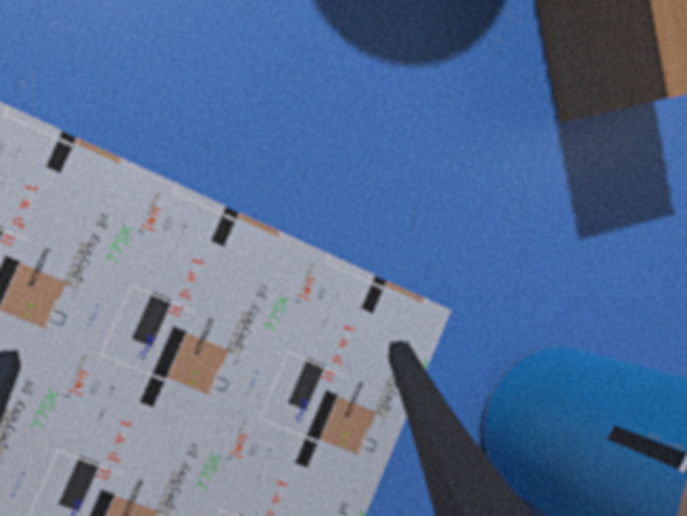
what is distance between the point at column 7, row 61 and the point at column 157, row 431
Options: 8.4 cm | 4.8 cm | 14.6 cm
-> 14.6 cm
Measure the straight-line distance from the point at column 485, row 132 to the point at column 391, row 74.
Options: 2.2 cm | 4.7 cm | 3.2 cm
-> 4.7 cm
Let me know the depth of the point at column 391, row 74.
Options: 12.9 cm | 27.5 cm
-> 27.5 cm
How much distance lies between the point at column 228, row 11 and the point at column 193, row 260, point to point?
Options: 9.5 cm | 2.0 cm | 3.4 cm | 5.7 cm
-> 9.5 cm
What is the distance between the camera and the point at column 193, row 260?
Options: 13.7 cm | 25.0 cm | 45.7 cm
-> 25.0 cm
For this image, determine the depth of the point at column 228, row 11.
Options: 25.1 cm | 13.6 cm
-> 25.1 cm
